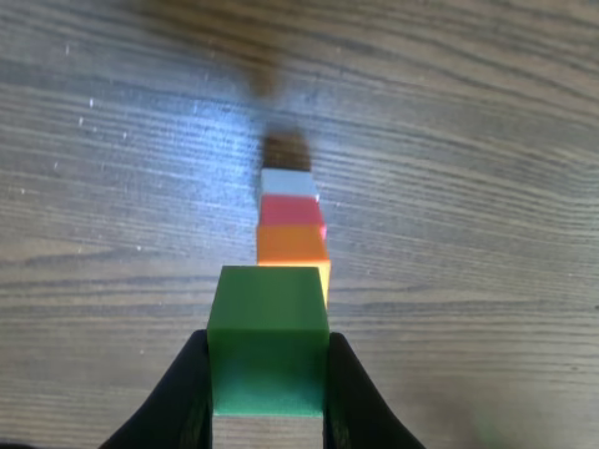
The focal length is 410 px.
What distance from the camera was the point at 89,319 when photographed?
242 millimetres

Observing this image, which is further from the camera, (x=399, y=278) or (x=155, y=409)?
(x=399, y=278)

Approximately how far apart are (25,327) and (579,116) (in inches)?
12.98

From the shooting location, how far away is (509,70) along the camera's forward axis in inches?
7.69

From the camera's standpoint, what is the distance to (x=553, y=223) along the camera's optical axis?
244 mm

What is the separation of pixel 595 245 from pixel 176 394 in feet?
0.89

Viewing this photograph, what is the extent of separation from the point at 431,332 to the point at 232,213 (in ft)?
0.52

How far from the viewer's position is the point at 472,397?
1.051 feet

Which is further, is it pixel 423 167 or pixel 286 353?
pixel 423 167

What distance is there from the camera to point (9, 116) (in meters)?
0.18

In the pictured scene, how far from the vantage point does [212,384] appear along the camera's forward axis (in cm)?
8.9

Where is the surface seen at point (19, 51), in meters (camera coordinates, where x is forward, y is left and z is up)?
(0.164, 0.119, 0.073)

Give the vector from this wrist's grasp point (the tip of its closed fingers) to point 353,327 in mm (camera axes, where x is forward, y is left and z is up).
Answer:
(170, -42, -36)

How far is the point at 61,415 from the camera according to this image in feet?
0.93

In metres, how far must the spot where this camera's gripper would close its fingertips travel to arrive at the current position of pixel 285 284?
0.02

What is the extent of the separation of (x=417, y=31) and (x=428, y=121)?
42 mm

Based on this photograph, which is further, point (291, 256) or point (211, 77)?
point (211, 77)

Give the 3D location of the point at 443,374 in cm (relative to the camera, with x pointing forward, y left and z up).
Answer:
(30.3, -10.4, -10.9)

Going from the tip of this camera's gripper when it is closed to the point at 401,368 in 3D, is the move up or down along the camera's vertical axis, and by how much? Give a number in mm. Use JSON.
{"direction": "down", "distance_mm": 71}

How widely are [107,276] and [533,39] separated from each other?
9.61 inches

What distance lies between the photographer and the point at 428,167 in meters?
0.22

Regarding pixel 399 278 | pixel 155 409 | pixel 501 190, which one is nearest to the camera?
pixel 155 409

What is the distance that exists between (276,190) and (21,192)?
13.0 centimetres

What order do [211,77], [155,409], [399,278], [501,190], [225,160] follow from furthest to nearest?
1. [399,278]
2. [501,190]
3. [225,160]
4. [211,77]
5. [155,409]

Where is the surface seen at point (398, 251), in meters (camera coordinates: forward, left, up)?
(0.241, -0.057, -0.016)

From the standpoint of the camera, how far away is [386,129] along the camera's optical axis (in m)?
0.20

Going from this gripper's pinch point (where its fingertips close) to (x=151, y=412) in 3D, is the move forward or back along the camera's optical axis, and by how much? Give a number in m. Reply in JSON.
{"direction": "back", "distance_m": 0.033}
